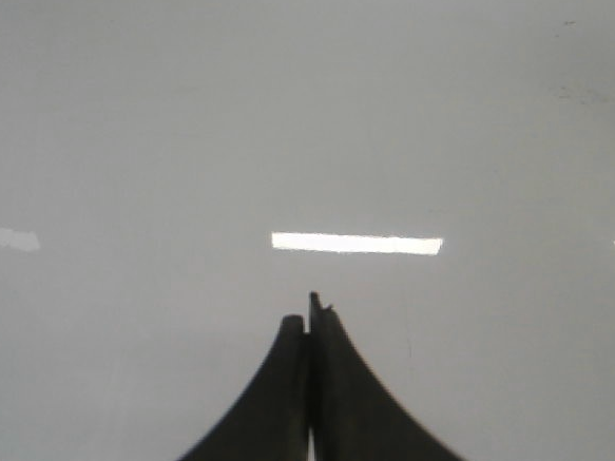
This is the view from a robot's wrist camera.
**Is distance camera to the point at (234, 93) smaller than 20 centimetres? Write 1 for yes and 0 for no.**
0

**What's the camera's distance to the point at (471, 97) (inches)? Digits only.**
15.0

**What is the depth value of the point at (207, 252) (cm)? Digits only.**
37.0

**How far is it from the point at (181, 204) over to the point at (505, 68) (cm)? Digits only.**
25.8

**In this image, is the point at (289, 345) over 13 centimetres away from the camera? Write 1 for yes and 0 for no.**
0

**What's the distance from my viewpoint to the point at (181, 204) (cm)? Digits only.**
37.5

